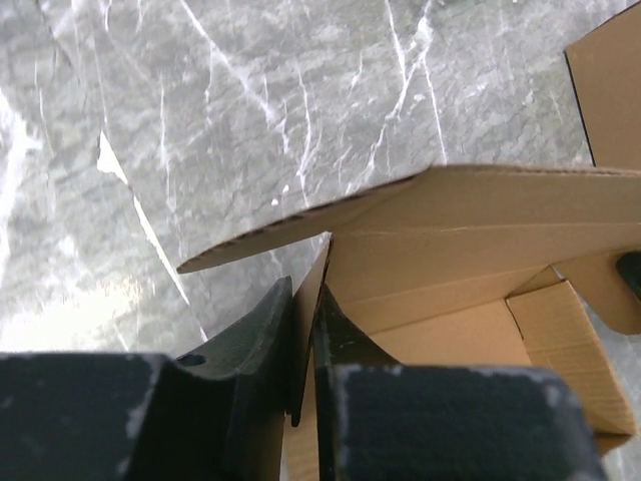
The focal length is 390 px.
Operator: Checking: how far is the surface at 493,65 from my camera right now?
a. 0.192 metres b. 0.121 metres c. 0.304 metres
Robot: c
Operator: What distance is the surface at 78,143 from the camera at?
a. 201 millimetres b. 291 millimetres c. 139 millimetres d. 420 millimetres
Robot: a
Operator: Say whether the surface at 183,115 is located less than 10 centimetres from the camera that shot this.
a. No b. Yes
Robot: a
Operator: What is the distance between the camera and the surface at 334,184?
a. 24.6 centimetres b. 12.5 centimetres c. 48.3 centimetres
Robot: a
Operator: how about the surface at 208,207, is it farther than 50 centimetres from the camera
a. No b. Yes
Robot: a
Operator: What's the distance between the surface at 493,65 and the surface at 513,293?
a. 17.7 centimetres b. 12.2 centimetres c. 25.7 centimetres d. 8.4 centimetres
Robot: a
